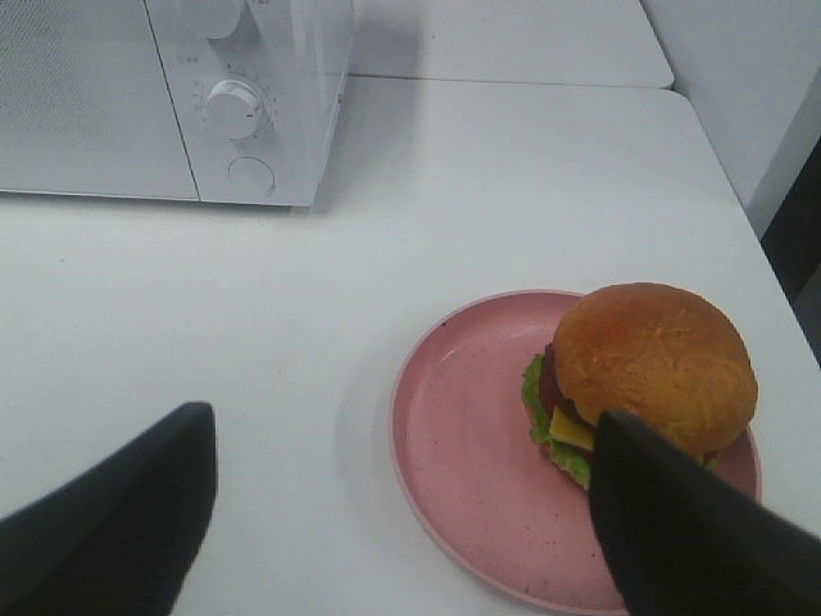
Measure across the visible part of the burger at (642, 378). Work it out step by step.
Real size ≈ 12.1 cm
Opposite edges: (522, 399), (750, 361)
Size in pixels = √((750 - 522)² + (399 - 361)²) = 231 px
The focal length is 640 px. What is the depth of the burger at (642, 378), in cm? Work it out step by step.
Distance from the camera = focal length × real size / size in pixels = 640 × 12.1 / 231 = 33.5 cm
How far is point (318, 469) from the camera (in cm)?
36.9
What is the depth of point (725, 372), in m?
0.301
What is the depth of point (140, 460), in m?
0.092
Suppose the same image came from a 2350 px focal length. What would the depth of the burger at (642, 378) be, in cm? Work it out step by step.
Distance from the camera = focal length × real size / size in pixels = 2350 × 12.1 / 231 = 123.1 cm
